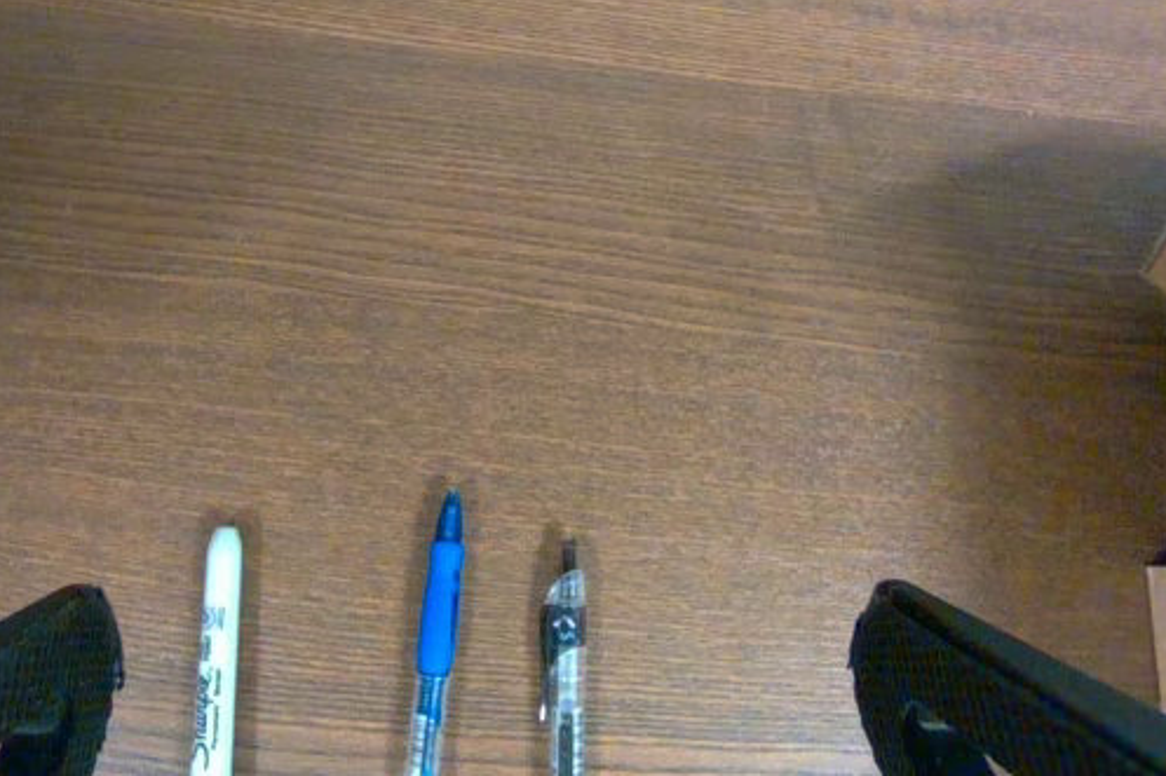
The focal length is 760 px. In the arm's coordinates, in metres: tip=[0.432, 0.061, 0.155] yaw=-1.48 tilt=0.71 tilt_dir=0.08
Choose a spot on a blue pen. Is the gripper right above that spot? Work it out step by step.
Blue pen: pixel (446, 552)
Spot straight below the gripper: (486, 579)
Offset right in the image ≈ -0.013 m
Offset up in the image ≈ 0.009 m
Image right, in the arm's axes = (cos(yaw), sin(yaw)) = (cos(-1.48), sin(-1.48)) = (0.091, -0.996)
Image up, in the arm's axes = (-sin(yaw), cos(yaw)) = (0.996, 0.091)
Move = offset right × image right + offset up × image up = -0.013 × (0.091, -0.996) + 0.009 × (0.996, 0.091) = (0.008, 0.014) m
Goal = tip + move = (0.432, 0.061) + (0.008, 0.014) = (0.440, 0.075) m
Length of the move = √(0.008² + 0.014²) = 0.016 m
Lined up (within 0.02 m)? 0.016 < 0.02, so yes
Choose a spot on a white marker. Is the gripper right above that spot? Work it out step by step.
White marker: pixel (224, 556)
Spot straight below the gripper: (486, 579)
Offset right in the image ≈ -0.085 m
Offset up in the image ≈ 0.007 m
Image right, in the arm's axes = (cos(yaw), sin(yaw)) = (cos(-1.48), sin(-1.48)) = (0.091, -0.996)
Image up, in the arm's axes = (-sin(yaw), cos(yaw)) = (0.996, 0.091)
Move = offset right × image right + offset up × image up = -0.085 × (0.091, -0.996) + 0.007 × (0.996, 0.091) = (-0.001, 0.085) m
Goal = tip + move = (0.432, 0.061) + (-0.001, 0.085) = (0.431, 0.146) m
Length of the move = √((-0.001)² + 0.085²) = 0.085 m
Lined up (within 0.02 m)? 0.085 ≥ 0.02, so no
